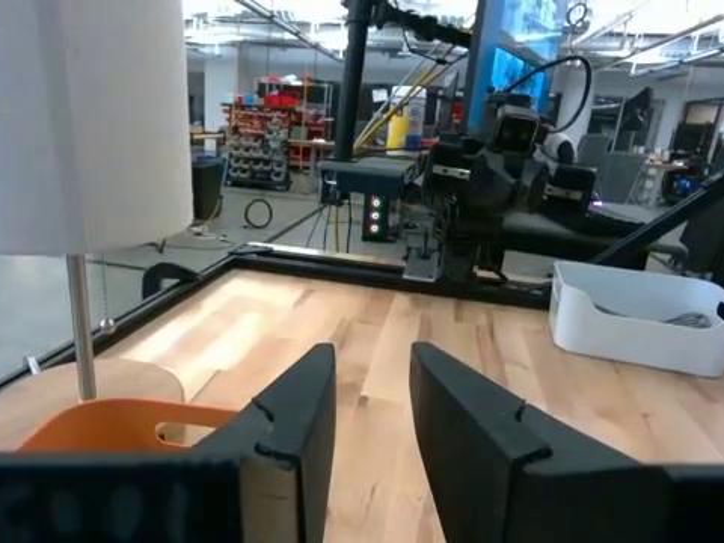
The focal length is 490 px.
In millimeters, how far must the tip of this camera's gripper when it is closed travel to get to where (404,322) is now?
369

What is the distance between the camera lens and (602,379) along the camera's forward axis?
1.357 ft

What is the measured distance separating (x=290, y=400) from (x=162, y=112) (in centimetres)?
24.7

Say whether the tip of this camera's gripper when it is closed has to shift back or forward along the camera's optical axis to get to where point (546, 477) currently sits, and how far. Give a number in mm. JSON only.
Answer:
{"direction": "back", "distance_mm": 55}

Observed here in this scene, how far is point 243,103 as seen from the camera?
3645 millimetres

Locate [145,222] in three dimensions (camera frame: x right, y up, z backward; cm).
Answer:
(-12.3, 2.8, -26.9)

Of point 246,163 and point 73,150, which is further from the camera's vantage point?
point 246,163

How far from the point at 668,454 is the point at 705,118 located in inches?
139.54

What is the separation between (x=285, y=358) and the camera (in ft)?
1.323

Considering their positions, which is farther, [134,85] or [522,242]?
[522,242]

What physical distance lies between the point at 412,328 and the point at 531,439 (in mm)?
405

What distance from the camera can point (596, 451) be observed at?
0.062m

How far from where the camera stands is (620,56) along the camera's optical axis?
3247 mm

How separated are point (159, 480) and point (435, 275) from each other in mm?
555

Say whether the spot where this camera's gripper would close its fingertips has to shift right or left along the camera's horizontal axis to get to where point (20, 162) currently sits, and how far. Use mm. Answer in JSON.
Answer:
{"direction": "left", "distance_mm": 169}

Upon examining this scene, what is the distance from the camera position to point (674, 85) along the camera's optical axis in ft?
10.806

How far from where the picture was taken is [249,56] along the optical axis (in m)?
3.703

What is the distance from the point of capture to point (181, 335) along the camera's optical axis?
0.421 meters

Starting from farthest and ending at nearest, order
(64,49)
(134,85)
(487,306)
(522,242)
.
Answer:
(522,242) > (487,306) > (134,85) > (64,49)

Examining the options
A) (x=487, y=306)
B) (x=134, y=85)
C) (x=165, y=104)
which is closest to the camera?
(x=134, y=85)

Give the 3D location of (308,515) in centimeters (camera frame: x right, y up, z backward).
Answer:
(-0.8, -3.5, -6.9)

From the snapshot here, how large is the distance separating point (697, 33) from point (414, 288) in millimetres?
3659

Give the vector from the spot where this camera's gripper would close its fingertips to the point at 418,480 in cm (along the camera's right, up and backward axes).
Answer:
(3.1, -10.6, -18.7)

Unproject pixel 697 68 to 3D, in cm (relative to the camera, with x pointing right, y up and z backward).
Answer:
(211.2, 128.2, -322.4)

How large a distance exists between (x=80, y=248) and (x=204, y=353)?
0.171 meters

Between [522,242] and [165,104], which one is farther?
[522,242]

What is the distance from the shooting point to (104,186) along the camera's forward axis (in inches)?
9.74
